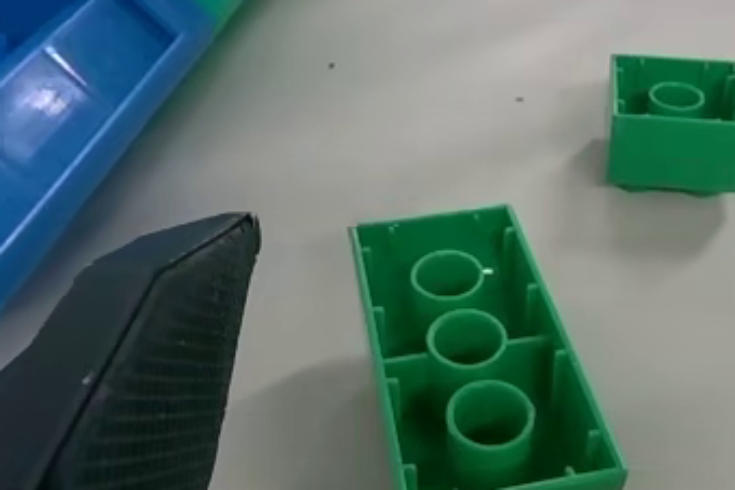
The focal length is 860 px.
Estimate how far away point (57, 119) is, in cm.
15.4
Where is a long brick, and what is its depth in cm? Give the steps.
Pixel: (483, 370)
Endpoints: (377, 382), (570, 346)
Span in pixels = sqrt((570 - 377)^2 + (382 - 346)^2) = 196 px
True span ≈ 2.9 cm
Distance = focal length * true span / span in pixels = 860 * 2.9 / 196 = 12.7 cm
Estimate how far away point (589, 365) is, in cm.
15.9
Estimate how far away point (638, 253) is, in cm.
18.8
